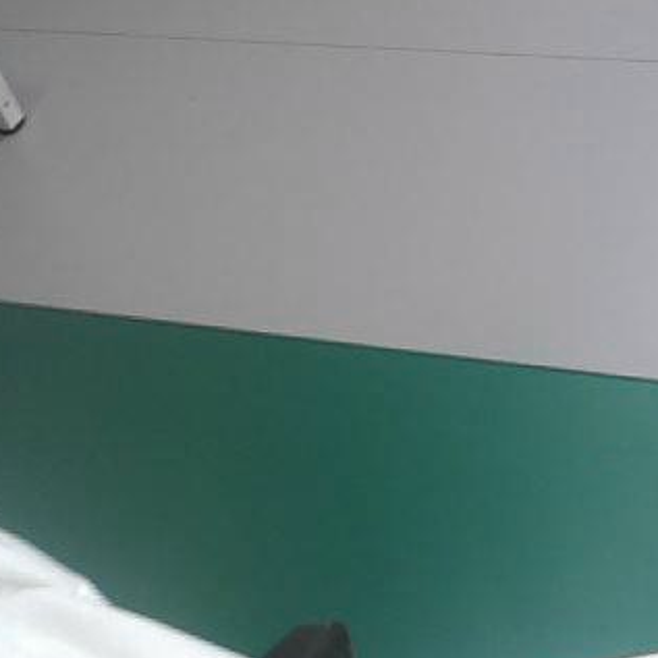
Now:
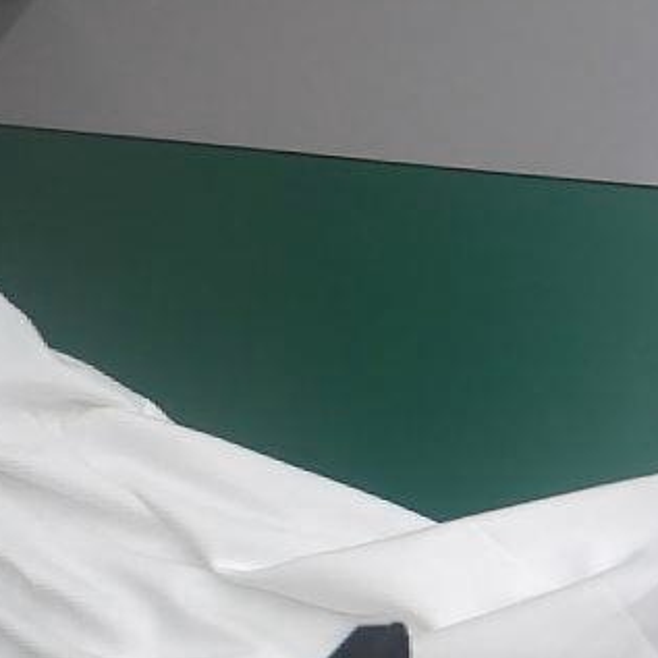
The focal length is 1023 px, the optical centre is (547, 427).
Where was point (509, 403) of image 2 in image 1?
[452, 588]
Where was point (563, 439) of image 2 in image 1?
[504, 626]
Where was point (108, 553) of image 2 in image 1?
out of view
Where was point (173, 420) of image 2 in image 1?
[108, 601]
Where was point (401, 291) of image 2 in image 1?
[349, 472]
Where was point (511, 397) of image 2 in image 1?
[454, 582]
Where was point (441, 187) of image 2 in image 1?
[392, 370]
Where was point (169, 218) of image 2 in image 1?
[121, 393]
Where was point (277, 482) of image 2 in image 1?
out of view
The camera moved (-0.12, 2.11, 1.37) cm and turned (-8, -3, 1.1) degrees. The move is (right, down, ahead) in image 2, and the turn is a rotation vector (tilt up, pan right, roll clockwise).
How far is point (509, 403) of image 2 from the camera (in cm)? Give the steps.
Match in image 1: (452, 588)
Lens distortion: small
Corrected for the turn = (452, 588) rotated by (8, 3, -1.1) degrees = (508, 445)
Disparity in y = 445 − 403 = 42 px
Pixels from centre = 445 − 427 = 18 px
Depth = (focal length × move down − pixels from centre × move ahead) ÷ disparity = (1023 × 2.11 − 18 × 1.37) ÷ 42 = (2158.53 − 24.66) ÷ 42 = 2133.87 ÷ 42 = 50.8 cm
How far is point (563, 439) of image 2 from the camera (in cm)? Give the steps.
Match in image 1: (504, 626)
Lens distortion: small
Corrected for the turn = (504, 626) rotated by (8, 3, -1.1) degrees = (560, 481)
Disparity in y = 481 − 439 = 42 px
Pixels from centre = 481 − 427 = 54 px
Depth = (focal length × move down − pixels from centre × move ahead) ÷ disparity = (1023 × 2.11 − 54 × 1.37) ÷ 42 = (2158.53 − 73.98) ÷ 42 = 2084.55 ÷ 42 = 49.6 cm
